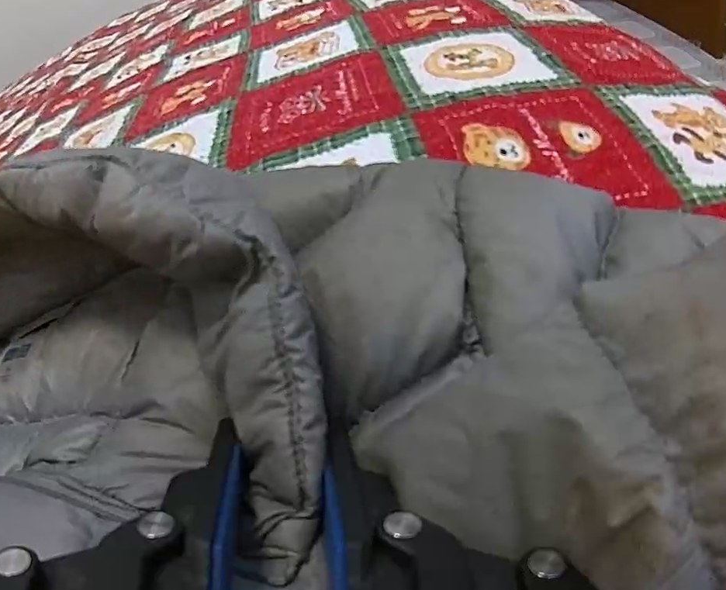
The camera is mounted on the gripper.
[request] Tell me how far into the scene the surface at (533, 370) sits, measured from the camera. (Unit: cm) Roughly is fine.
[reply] 10 cm.
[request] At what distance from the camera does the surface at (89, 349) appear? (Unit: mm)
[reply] 141 mm.
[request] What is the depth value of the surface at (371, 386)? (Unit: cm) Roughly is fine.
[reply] 11 cm.
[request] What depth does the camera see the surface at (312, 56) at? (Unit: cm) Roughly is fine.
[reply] 29 cm.
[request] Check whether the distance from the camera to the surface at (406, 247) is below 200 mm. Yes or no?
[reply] Yes.
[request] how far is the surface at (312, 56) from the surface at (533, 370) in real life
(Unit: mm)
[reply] 267 mm.
